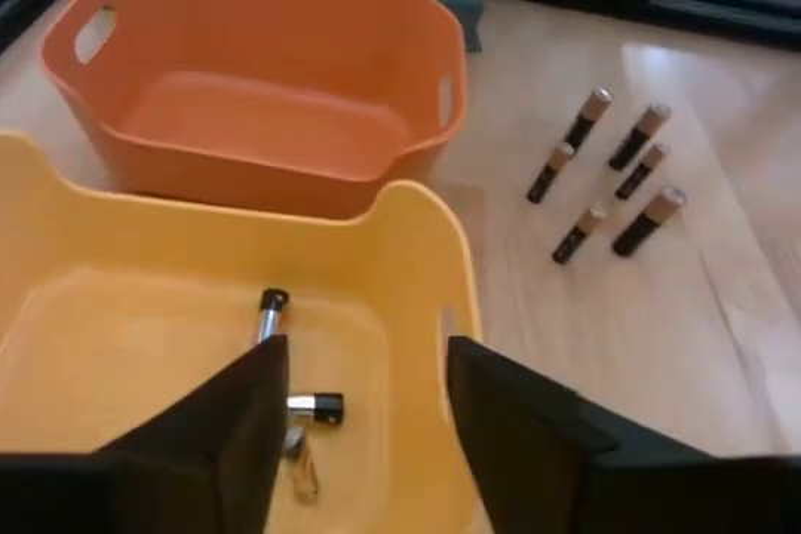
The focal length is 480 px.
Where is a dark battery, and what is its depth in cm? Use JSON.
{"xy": [666, 202], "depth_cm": 25.6}
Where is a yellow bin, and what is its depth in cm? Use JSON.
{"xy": [57, 306], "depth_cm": 22.2}
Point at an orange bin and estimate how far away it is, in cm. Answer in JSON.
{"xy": [261, 104], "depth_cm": 33.0}
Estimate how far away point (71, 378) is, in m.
0.206
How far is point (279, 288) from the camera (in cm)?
24.2
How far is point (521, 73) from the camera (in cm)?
39.4
